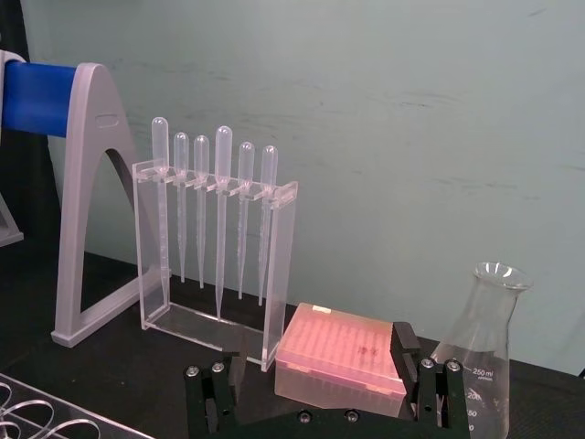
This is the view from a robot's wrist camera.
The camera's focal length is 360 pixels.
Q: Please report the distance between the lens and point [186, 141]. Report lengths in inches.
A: ~13.3 in.
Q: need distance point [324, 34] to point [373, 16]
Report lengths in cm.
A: ~8.5 cm.
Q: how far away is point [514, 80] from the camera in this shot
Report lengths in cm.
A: ~56.2 cm.
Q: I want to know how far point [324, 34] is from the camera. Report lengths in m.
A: ~0.626 m.
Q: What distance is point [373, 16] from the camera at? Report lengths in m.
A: ~0.593 m.
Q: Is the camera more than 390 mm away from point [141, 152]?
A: Yep.
